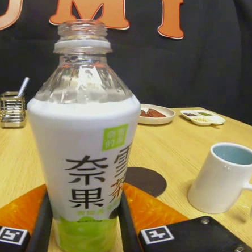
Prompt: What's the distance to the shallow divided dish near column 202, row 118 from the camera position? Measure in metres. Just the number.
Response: 0.609

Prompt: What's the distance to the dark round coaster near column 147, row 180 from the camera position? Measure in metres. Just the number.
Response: 0.290

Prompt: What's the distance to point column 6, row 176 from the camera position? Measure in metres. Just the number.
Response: 0.238

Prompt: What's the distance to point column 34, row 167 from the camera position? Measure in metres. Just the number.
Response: 0.281

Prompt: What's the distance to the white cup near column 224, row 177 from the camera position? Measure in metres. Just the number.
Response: 0.187

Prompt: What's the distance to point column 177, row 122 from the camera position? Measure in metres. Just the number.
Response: 0.580

